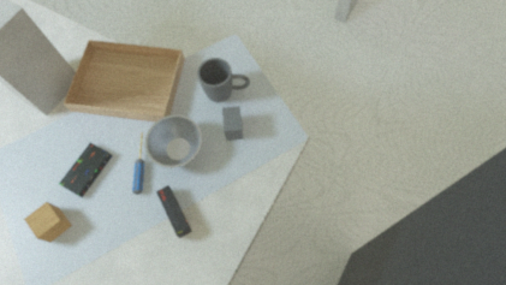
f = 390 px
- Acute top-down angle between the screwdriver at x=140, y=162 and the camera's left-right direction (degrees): 88
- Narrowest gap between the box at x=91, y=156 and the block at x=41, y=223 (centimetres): 3.7
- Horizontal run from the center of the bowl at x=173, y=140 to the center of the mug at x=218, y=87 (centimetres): 16.0
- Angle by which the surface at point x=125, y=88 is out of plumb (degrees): 90
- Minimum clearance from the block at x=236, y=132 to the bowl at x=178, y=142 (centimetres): 4.5
